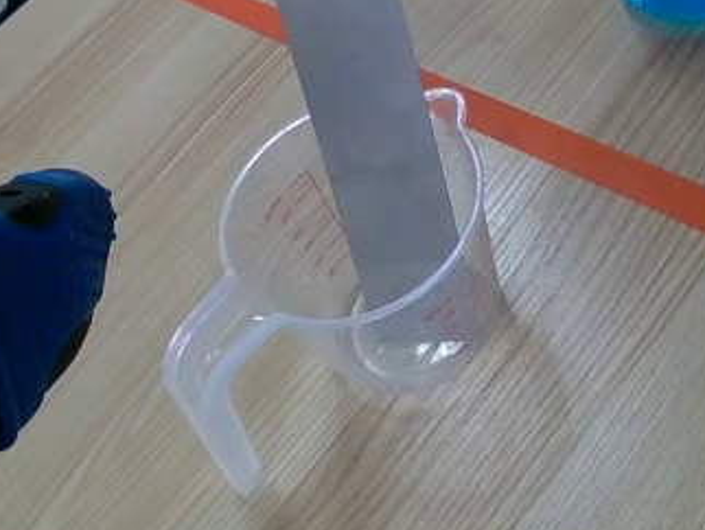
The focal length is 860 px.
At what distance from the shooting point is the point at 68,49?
20.93 inches

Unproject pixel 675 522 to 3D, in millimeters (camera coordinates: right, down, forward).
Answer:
(107, 85, 287)

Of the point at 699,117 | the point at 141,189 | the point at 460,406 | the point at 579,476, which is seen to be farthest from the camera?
the point at 141,189

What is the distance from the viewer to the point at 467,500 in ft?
1.026

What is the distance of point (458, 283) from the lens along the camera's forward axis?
10.89 inches

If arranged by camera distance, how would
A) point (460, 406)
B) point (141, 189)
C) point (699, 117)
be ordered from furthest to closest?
point (141, 189)
point (699, 117)
point (460, 406)

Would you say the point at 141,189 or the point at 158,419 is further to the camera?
the point at 141,189

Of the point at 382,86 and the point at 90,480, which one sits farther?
the point at 90,480

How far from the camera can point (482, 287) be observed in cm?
30.8

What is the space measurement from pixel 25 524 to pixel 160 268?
0.126m

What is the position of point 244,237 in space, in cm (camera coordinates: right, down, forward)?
(-3.8, -1.0, 30.5)

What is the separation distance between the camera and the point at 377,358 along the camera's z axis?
0.294 m

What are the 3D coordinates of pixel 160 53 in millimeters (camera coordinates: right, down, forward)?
(-112, -124, 501)

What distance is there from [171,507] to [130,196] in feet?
0.561

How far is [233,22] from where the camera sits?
49.4cm

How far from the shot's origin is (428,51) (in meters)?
0.434

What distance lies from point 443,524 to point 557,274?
0.355 ft

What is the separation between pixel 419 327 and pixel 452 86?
0.583 ft

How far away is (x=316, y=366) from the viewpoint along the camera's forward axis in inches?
14.20

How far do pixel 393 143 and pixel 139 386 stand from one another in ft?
0.539

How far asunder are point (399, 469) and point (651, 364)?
101 millimetres

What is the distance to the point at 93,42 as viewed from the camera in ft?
1.731
